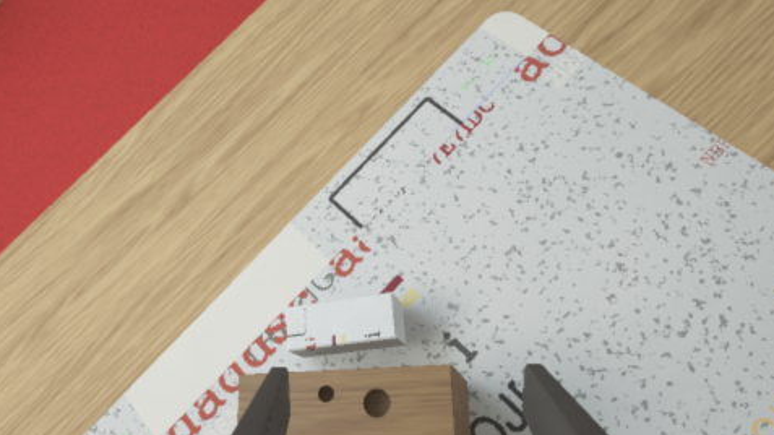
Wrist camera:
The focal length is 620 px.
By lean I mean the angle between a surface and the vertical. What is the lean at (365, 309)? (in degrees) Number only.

90

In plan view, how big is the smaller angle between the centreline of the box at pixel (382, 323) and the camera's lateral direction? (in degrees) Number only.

5

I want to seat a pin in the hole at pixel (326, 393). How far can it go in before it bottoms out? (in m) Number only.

0.006

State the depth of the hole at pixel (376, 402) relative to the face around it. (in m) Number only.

0.007

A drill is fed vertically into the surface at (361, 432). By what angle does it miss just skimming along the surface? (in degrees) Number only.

90

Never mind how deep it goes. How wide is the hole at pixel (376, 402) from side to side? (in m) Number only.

0.011

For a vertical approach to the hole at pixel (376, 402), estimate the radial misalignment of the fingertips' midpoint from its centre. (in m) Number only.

0.022

